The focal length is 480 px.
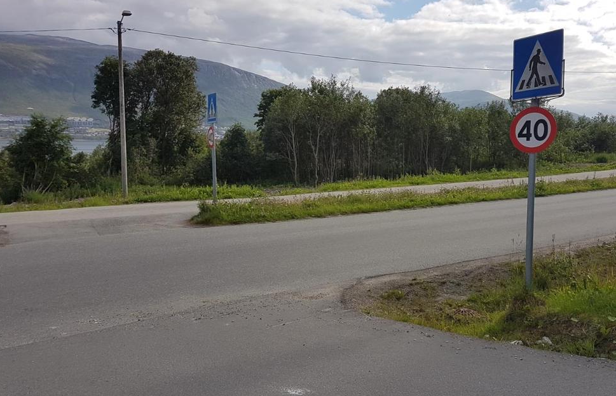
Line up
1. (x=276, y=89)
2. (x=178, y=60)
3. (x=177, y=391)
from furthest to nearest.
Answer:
(x=276, y=89), (x=178, y=60), (x=177, y=391)

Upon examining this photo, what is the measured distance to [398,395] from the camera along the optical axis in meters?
3.61

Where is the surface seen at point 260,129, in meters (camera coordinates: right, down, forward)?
(-4.66, -6.84, 47.40)

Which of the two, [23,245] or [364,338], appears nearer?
[364,338]

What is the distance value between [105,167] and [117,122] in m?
6.29

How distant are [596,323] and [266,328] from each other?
130 inches

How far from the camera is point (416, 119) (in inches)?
1681

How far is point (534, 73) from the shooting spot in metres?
5.47

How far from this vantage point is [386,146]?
44181mm

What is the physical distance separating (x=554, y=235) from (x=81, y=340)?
8.83 metres

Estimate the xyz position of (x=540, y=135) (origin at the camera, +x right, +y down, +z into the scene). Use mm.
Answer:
(2608, -704, 5343)

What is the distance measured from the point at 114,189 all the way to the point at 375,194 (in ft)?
45.4

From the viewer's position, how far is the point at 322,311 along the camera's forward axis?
5658 millimetres

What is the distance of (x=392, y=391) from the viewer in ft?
12.0

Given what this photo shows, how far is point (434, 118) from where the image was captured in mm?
42502

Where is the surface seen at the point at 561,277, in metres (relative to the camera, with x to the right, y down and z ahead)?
(3.51, 1.11, 6.61)

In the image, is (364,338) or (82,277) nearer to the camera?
(364,338)

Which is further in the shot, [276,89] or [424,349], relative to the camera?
[276,89]

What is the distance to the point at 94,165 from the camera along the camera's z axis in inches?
1104

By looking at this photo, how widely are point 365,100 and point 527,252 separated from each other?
3665 cm

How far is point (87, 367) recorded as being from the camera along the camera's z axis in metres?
4.15

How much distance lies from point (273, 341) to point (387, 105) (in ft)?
133

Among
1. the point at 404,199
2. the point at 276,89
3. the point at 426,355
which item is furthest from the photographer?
the point at 276,89
